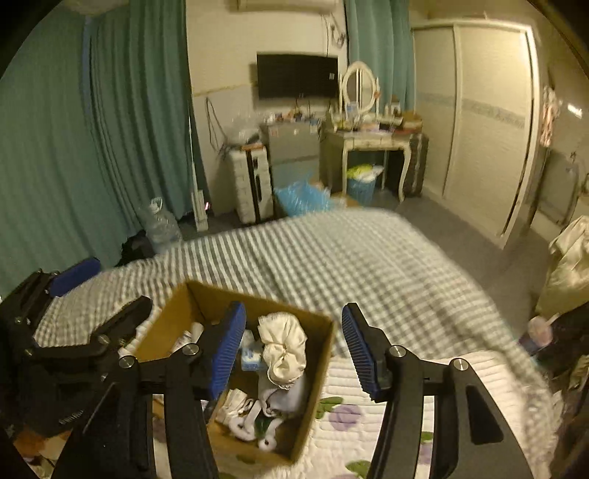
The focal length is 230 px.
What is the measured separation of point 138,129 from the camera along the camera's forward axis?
139.0 cm

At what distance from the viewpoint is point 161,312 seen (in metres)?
0.251

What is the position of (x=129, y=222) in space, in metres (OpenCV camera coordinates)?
(-1.556, -0.234, 1.722)

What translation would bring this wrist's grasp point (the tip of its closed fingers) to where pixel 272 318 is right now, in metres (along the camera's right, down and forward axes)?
(-0.028, 0.049, 0.136)

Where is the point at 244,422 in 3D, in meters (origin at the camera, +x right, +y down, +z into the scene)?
(-0.063, 0.220, 0.217)

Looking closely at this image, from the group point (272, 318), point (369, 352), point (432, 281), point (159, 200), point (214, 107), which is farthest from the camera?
point (214, 107)

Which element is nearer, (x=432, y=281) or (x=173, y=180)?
(x=432, y=281)

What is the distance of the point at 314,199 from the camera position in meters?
1.441

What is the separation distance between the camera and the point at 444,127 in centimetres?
166.8

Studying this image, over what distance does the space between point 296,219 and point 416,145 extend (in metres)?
1.902

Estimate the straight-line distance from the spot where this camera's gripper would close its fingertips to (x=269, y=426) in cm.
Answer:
21.6

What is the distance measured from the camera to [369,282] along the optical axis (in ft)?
1.355

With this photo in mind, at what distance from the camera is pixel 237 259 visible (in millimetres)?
485

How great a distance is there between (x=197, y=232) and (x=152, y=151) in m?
0.858

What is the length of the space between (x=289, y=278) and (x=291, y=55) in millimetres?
1897

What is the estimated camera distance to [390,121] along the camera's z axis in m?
1.734

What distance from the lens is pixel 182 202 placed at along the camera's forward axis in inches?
76.92

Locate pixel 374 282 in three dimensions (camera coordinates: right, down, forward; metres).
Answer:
(0.152, 0.067, 0.409)

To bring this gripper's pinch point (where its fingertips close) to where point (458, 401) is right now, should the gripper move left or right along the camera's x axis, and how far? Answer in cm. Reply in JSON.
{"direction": "right", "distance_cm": 5.4}

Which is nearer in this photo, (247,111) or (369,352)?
(369,352)

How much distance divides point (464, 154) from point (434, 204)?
2.127 ft

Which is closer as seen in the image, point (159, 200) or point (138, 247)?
point (159, 200)

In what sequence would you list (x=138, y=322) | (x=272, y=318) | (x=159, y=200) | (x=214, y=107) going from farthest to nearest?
(x=214, y=107), (x=159, y=200), (x=272, y=318), (x=138, y=322)

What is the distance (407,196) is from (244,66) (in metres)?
2.018

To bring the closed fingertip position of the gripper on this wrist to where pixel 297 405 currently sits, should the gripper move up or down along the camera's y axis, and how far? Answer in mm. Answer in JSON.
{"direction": "down", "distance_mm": 155}

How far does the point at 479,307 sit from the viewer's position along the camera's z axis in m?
0.323

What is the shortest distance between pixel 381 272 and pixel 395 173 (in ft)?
6.718
